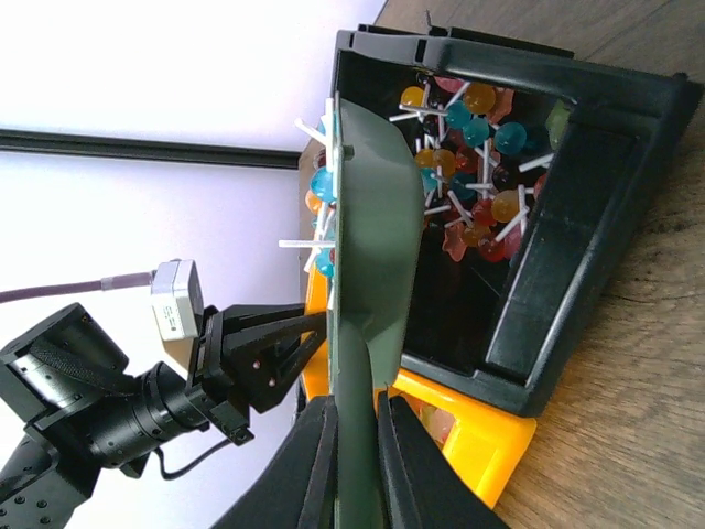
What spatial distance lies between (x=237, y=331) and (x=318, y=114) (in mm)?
455

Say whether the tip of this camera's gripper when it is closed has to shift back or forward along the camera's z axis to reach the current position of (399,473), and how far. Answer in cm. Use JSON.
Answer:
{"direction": "back", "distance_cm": 3.3}

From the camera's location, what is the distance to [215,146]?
804mm

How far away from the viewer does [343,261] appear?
113 millimetres

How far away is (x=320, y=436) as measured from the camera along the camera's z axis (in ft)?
0.237

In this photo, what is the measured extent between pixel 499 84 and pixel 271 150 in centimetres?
74.8

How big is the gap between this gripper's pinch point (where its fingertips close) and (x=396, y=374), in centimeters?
4.2

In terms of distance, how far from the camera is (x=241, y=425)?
30.6 cm

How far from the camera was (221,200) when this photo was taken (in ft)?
2.678

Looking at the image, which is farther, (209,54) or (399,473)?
(209,54)

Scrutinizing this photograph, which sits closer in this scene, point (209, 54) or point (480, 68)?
point (480, 68)

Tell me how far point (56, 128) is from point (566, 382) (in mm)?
838

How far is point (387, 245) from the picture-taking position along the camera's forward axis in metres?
0.113

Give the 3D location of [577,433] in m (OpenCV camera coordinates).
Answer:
(0.095, 0.070, 0.177)

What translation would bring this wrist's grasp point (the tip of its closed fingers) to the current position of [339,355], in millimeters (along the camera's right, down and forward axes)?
(-4, -13, 7)

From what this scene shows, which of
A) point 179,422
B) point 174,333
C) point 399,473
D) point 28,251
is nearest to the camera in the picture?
point 399,473

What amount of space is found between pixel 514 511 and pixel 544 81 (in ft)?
0.659

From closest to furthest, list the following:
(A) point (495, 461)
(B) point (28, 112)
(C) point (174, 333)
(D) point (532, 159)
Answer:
1. (A) point (495, 461)
2. (D) point (532, 159)
3. (C) point (174, 333)
4. (B) point (28, 112)

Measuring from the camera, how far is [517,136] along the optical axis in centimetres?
19.3

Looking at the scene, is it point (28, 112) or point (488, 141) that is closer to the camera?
point (488, 141)

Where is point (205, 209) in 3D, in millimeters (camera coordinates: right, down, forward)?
(-272, -102, 805)

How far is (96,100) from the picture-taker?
62.3cm

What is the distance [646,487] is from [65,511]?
0.362 m

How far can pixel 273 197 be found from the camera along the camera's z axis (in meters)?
0.846

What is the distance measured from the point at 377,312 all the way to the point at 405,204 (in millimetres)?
31

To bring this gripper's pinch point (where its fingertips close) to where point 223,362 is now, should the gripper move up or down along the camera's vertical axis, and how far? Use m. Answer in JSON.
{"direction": "down", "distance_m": 0.034}

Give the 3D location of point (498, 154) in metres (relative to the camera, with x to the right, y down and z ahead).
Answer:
(0.073, -0.054, 0.210)
